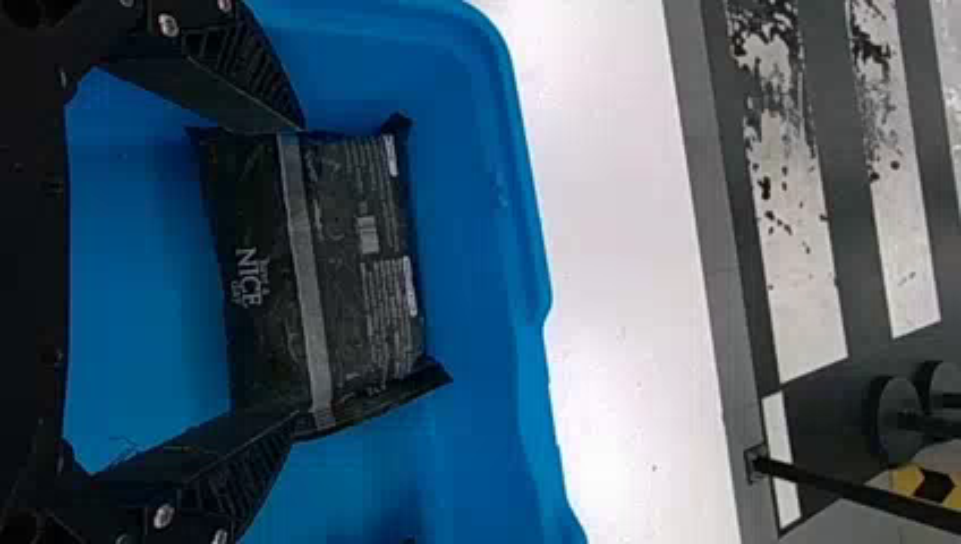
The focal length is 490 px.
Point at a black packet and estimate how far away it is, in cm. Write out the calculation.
Pixel: (304, 191)
Endpoints: (300, 135), (346, 424)
Span in pixels = sqrt((346 - 300)**2 + (424 - 135)**2) = 293 px
True span ~ 11.4 cm
Distance from the camera = focal length * true span / span in pixels = 490 * 11.4 / 293 = 19.1 cm
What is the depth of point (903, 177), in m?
2.012
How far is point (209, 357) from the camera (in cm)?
20.0
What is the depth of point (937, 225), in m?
2.122
